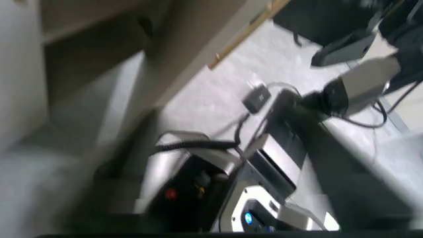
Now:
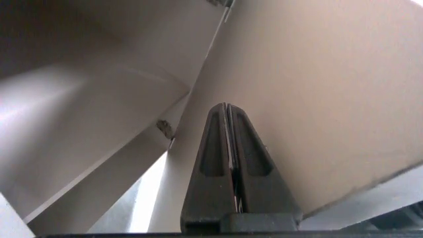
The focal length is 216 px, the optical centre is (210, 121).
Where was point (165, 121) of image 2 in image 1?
[150, 16]
